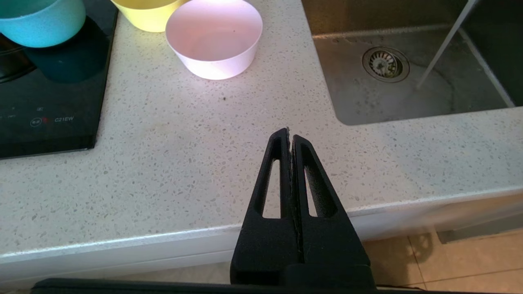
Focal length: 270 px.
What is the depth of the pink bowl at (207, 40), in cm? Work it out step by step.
Real size ~ 11.5 cm
Endpoints: (166, 40), (259, 40)
Apparent size = 259 - 166 = 93 px
Depth = focal length * real size / apparent size = 270 * 11.5 / 93 = 33.4 cm
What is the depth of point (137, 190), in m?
0.286
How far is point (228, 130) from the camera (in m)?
0.316
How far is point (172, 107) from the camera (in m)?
0.330
